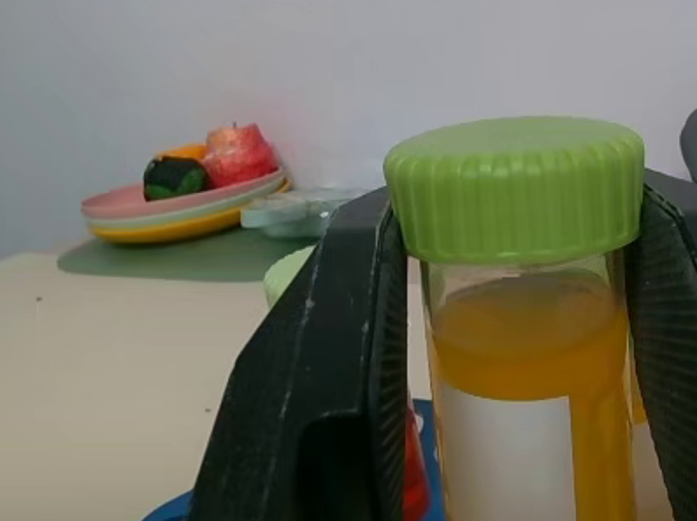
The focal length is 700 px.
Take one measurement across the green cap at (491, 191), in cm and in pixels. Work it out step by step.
True size ≈ 3.0 cm
Opposite edges: (390, 191), (641, 191)
Size in pixels = 641 − 390 = 251 px
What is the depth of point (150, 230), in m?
0.651
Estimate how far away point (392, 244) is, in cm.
8.0
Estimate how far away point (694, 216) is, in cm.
7.6
